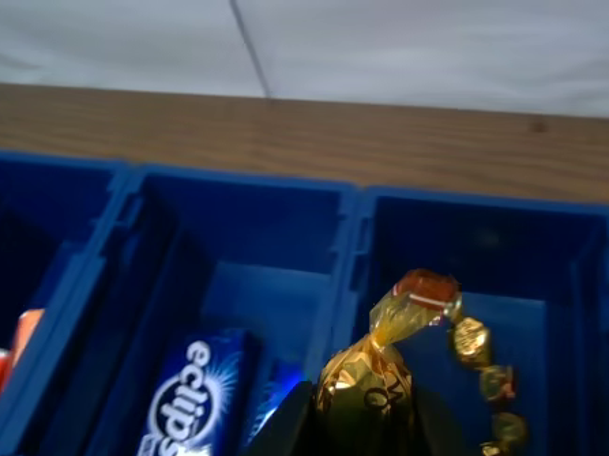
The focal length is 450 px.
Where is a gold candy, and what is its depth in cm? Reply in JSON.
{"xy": [470, 334], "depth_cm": 21.6}
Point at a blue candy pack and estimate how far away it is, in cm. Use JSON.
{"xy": [194, 414], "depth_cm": 19.7}
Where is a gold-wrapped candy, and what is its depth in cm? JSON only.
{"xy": [364, 383], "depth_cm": 8.4}
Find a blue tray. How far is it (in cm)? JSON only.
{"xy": [270, 256], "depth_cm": 23.9}
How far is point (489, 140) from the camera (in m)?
0.289
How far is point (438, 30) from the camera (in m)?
0.257
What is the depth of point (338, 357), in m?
0.091
